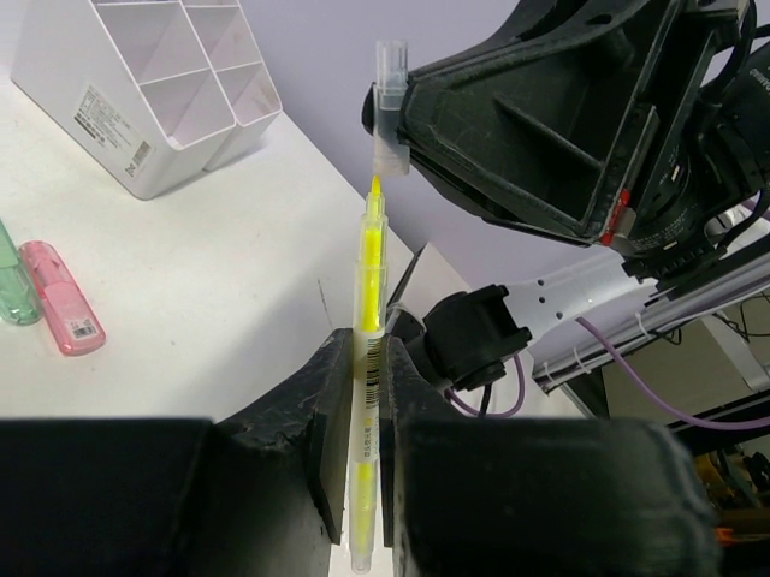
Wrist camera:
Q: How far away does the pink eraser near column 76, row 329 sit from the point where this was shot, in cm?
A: 30.0 centimeters.
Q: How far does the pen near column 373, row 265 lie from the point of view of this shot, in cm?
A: 13.9 centimeters.
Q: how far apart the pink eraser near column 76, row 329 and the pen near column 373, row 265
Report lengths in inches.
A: 10.0 inches.
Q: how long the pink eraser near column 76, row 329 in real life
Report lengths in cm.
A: 8.5 centimeters.
